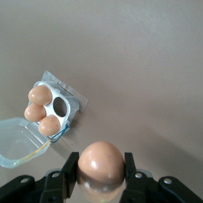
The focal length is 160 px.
camera depth of point [43, 122] = 33.4 cm
point [188, 66] depth from viewpoint = 23.6 cm
distance from point [58, 54] to point [202, 195] = 37.6 cm
point [188, 66] to the egg at [101, 167] straight line = 19.9 cm
depth reading for point [39, 19] = 36.6 cm
point [175, 133] distance to camera = 26.2 cm
point [39, 19] to point [43, 122] straight line = 22.5 cm
